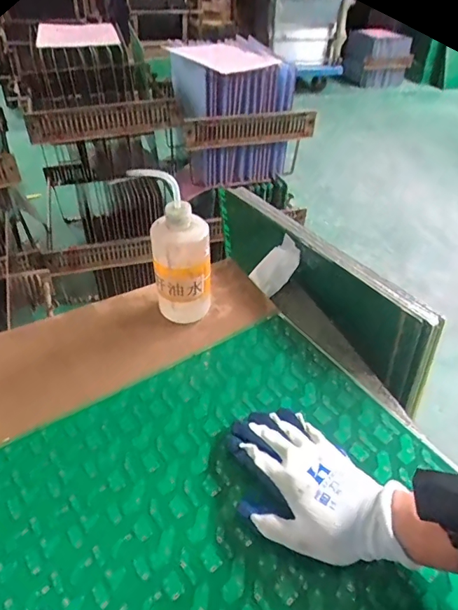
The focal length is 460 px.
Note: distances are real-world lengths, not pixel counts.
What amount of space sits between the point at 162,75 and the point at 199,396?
1.471 m

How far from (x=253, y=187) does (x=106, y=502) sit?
124.1 cm

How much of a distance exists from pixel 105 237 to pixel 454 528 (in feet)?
4.235

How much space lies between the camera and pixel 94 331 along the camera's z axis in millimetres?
630

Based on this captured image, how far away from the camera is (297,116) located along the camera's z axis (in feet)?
4.503

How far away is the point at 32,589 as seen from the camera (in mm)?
382

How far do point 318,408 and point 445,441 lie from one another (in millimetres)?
1181

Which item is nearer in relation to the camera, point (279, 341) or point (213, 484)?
point (213, 484)

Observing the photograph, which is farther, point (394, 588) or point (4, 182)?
point (4, 182)

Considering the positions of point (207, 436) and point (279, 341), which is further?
point (279, 341)

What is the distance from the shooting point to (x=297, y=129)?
4.699 ft

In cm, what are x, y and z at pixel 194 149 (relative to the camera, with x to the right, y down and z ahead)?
(-10.7, -48.1, 142.3)

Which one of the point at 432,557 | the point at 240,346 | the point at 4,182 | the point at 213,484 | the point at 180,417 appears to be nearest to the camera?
the point at 432,557

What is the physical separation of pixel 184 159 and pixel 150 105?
0.667 ft

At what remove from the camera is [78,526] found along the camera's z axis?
1.391 feet

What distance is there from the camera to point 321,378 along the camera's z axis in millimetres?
572

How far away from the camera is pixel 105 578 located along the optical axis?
391mm

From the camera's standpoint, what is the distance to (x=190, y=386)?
1.824 ft

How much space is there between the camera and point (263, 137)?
1.429 metres

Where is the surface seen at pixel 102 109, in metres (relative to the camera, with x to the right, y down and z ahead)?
(-0.357, -0.552, 1.301)

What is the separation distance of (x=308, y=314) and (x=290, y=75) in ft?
3.255

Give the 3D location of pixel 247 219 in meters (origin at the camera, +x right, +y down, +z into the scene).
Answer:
(0.032, -0.149, 0.800)

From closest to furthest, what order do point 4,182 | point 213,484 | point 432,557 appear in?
point 432,557 < point 213,484 < point 4,182
